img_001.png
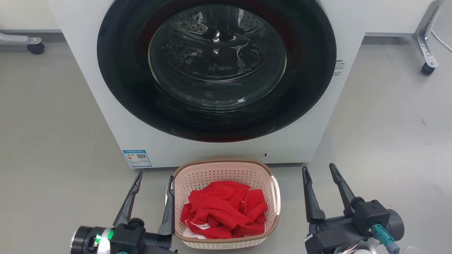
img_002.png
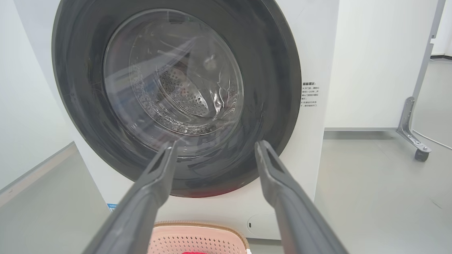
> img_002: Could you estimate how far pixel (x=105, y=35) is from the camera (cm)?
37.4
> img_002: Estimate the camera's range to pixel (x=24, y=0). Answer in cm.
38.2
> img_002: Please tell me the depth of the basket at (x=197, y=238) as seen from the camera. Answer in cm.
48.2
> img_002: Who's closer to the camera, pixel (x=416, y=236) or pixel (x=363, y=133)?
pixel (x=416, y=236)
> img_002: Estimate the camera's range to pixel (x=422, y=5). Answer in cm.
75.0
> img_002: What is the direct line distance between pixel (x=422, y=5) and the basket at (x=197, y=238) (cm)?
115.6
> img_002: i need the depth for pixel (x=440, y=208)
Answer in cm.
60.1
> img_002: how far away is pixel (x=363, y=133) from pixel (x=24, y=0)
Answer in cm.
143.8
